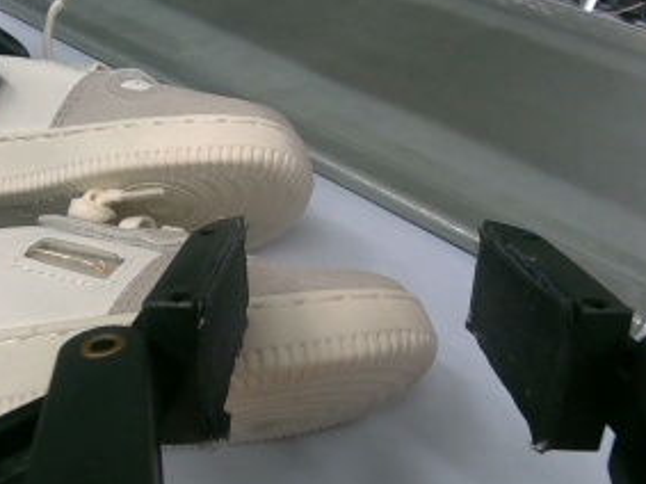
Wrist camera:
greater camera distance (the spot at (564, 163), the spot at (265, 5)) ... the spot at (265, 5)
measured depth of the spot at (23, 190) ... 15.7 cm
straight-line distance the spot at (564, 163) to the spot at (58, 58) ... 30.3 cm
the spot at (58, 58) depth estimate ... 30.1 cm
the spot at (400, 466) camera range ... 15.9 cm
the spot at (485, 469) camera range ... 16.1 cm
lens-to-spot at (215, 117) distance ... 16.5 cm
